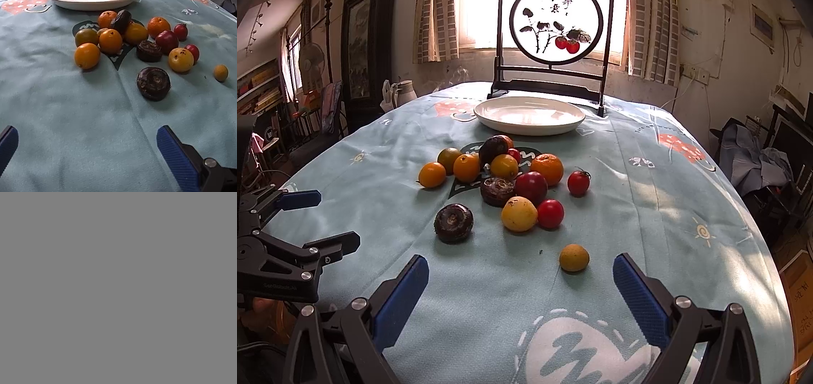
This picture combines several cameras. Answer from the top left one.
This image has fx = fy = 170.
Which one is more in the foreground, the blue tablecloth at 31,113 or the surface at 31,74?
Answer:
The blue tablecloth at 31,113.
Which is nearer to the camera, would you say: the surface at 56,7 or the surface at 216,152?
Answer:
The surface at 216,152.
Determine whether the surface at 176,103 or the surface at 35,112 is closer to the camera.
Answer:
The surface at 35,112.
How far does the surface at 90,93 lie from the point of view of this shot?
Answer:
208 millimeters.
